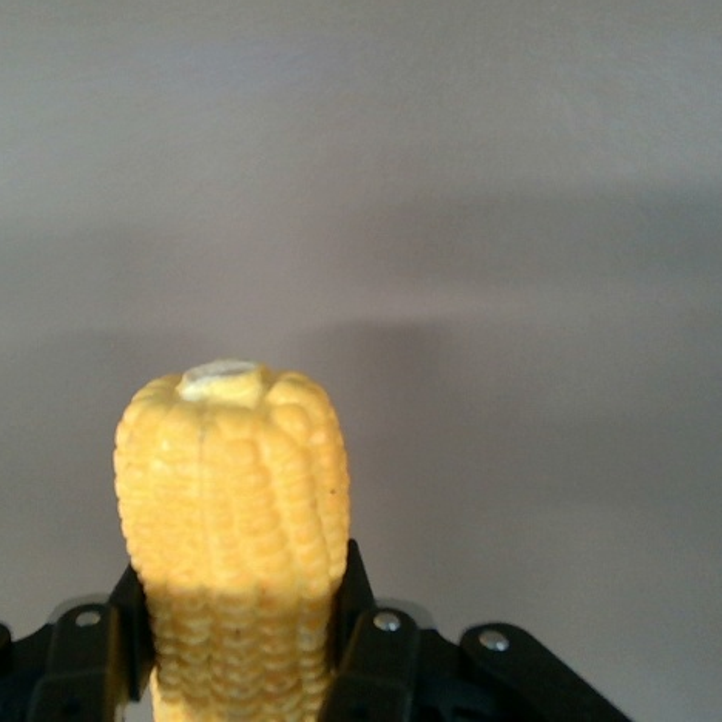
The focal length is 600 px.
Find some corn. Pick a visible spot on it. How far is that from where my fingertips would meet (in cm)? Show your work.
Where the fingertips would meet: pixel (254, 571), depth ≈ 16.4 cm
Corn: pixel (230, 448), depth ≈ 11.5 cm
Ahead = object depth - fingertip depth = 11.5 - 16.4 = -4.9 cm
Right of the fingertips ≈ -0.1 cm
Down from the fingertips ≈ -4.2 cm
Straight-line distance = √(ahead² + right² + down²) = √((-4.9)² + (-0.1)² + (-4.2)²) = 6.5 cm
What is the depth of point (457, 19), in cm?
18.9
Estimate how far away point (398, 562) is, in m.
0.249
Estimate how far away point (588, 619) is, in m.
0.251
